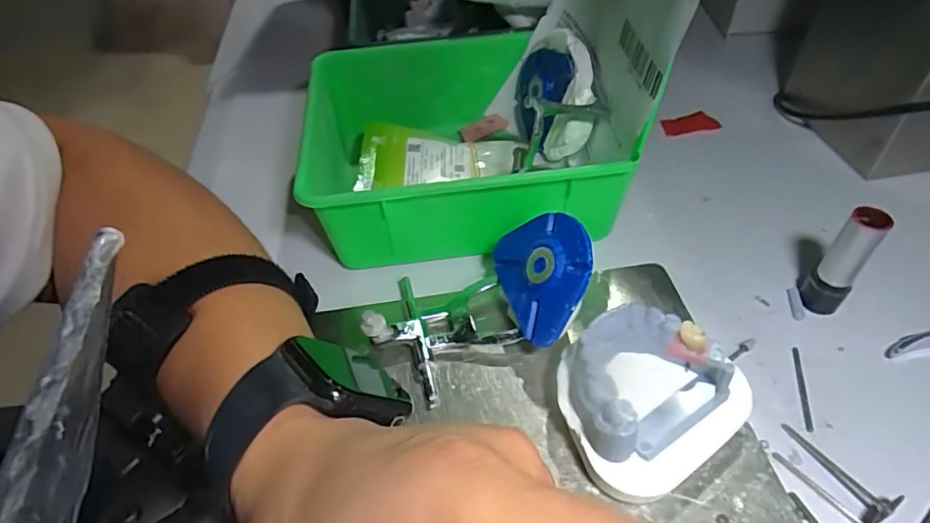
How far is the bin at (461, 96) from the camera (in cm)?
34.0
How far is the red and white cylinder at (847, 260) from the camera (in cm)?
26.2
